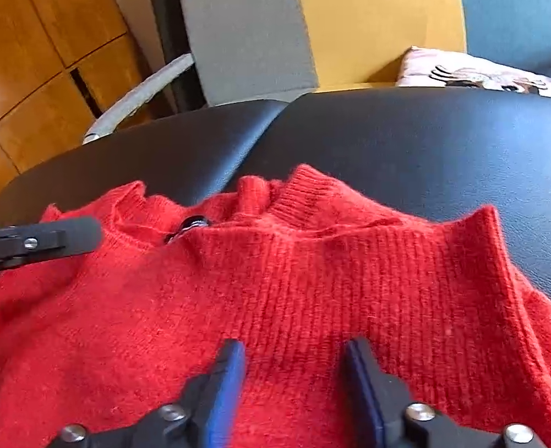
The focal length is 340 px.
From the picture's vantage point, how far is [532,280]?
0.126 metres

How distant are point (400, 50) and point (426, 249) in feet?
2.382

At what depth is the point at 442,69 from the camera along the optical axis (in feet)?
1.930

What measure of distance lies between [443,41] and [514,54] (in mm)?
169

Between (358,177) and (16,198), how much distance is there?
0.692 metres

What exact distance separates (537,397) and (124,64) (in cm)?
152.0

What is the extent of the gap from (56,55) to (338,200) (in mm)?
1287

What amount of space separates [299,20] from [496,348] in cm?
84.5

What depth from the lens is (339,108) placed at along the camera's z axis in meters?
0.297

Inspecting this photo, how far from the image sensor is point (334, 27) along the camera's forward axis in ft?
2.327

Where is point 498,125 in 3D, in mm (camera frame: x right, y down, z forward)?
(171, -81, 213)

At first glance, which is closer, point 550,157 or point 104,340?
point 104,340

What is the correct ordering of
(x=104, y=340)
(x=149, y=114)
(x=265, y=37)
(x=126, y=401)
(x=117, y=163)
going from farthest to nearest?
(x=149, y=114)
(x=265, y=37)
(x=117, y=163)
(x=104, y=340)
(x=126, y=401)

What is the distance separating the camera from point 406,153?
222 millimetres

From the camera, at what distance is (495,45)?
0.555 m

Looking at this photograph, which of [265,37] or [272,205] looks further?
[265,37]

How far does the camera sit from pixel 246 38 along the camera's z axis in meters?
0.818

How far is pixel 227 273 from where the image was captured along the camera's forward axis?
14.7 cm

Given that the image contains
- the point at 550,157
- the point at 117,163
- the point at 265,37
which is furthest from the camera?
the point at 265,37

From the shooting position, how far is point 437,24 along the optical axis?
0.596m

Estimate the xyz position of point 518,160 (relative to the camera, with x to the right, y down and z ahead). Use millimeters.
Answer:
(161, -47, 182)

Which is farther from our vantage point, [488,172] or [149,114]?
[149,114]

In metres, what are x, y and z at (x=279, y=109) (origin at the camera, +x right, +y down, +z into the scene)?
(0.003, -0.120, 0.341)
